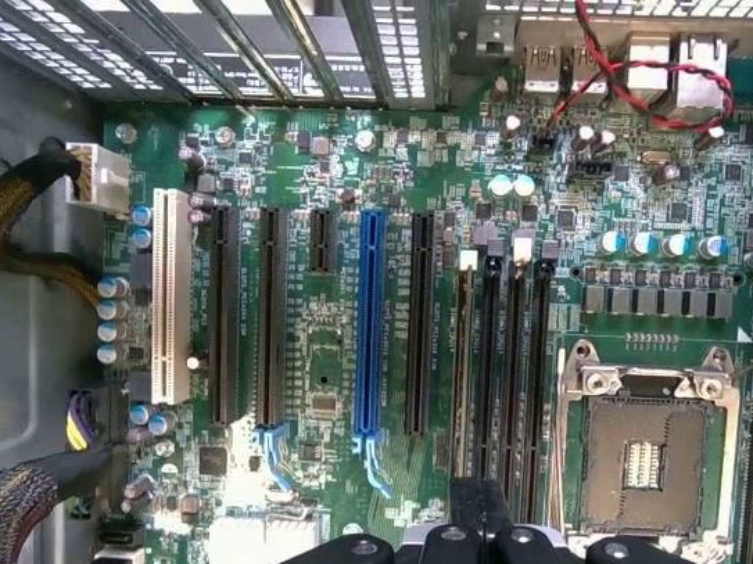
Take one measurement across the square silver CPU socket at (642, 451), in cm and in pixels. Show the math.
Physical span: about 7.7 cm
Opposite edges: (554, 447), (737, 457)
Apparent span = sqrt((737 - 554)^2 + (457 - 447)^2) = 183 px
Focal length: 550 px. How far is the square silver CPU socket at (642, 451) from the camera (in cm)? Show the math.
Depth = focal length * physical span / apparent span = 550 * 7.7 / 183 = 23.1 cm
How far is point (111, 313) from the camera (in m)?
0.219
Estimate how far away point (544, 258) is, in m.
0.207
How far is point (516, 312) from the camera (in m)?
0.221
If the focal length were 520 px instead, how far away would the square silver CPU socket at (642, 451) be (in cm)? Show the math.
Depth = focal length * physical span / apparent span = 520 * 7.7 / 183 = 21.9 cm
